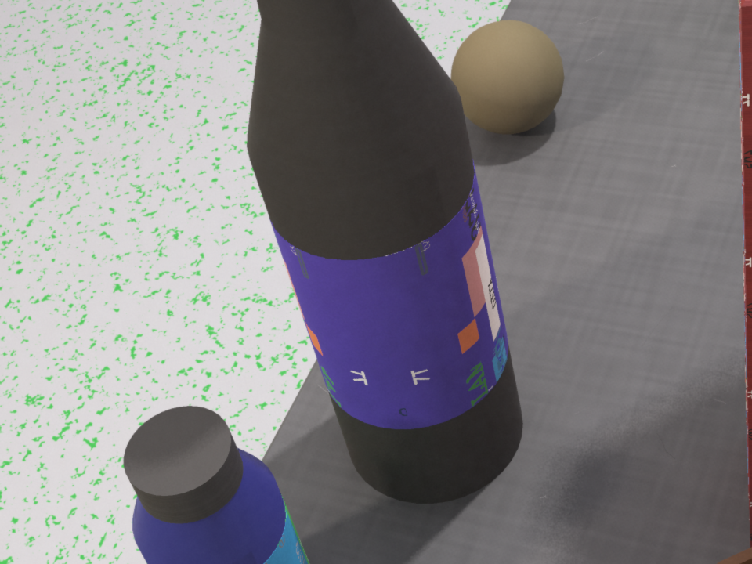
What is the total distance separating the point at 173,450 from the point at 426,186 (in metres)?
0.098

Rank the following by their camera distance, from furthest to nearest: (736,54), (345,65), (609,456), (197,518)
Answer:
(736,54), (609,456), (197,518), (345,65)

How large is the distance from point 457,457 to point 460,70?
176mm

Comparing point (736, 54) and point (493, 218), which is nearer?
point (493, 218)

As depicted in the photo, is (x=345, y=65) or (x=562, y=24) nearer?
(x=345, y=65)

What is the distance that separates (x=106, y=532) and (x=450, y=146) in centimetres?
97.0

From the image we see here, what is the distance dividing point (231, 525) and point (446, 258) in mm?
93

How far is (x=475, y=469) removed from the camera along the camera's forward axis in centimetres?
47.3

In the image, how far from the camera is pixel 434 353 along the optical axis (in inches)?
16.93

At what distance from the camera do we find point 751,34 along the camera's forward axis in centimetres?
30.7

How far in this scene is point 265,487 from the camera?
16.24 inches

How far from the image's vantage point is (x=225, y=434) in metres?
0.399

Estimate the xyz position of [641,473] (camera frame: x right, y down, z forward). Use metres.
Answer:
(0.085, 0.061, 0.473)

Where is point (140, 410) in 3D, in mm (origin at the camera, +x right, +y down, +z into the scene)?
(-220, 120, 1381)

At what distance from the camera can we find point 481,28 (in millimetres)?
579

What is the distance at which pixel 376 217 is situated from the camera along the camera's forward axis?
38.8cm

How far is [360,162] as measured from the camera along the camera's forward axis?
37.8cm
